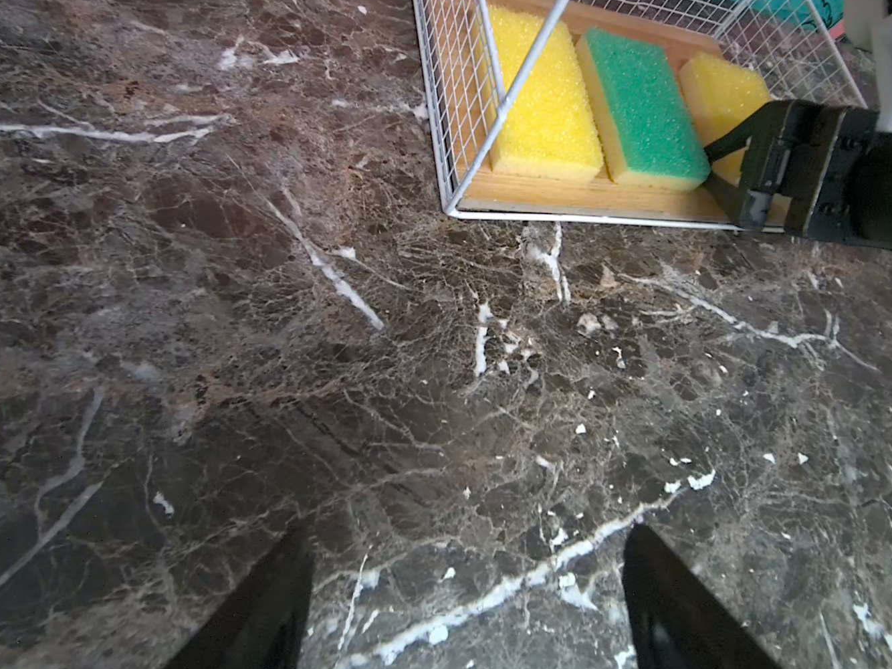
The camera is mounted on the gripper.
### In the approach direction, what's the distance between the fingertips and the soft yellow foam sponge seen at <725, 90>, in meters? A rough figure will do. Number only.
0.32

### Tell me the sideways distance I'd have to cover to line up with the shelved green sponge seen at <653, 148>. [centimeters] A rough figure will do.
13 right

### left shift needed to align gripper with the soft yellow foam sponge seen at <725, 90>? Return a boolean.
False

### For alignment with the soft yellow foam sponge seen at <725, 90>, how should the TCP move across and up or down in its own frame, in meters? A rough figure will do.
0.21 right / 0.06 up

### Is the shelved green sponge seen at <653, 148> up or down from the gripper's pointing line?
up

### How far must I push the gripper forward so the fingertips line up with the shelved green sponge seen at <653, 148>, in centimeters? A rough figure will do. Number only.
25

